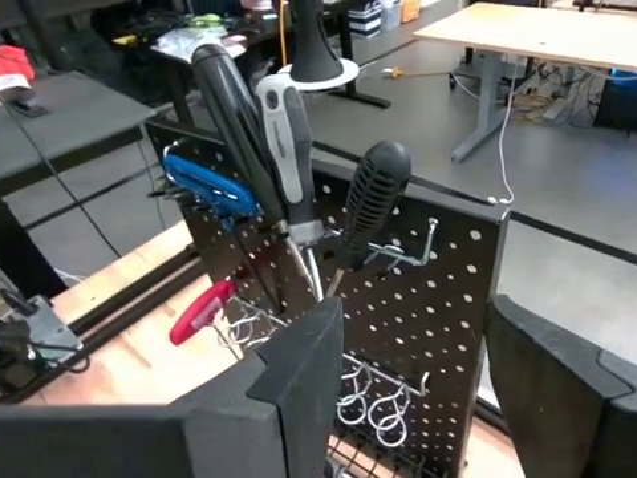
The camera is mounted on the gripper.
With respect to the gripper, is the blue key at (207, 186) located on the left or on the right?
left
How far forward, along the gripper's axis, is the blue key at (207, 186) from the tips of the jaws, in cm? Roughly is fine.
roughly 21 centimeters
